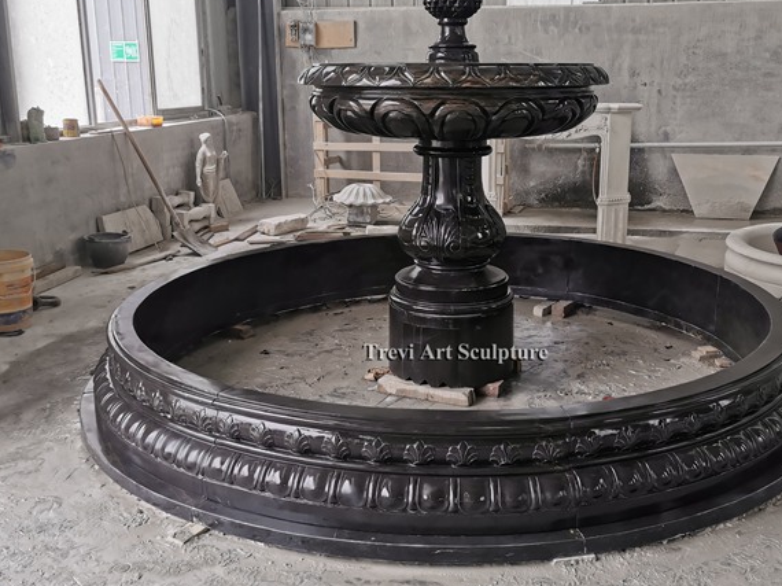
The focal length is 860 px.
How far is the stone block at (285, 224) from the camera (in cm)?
709.6
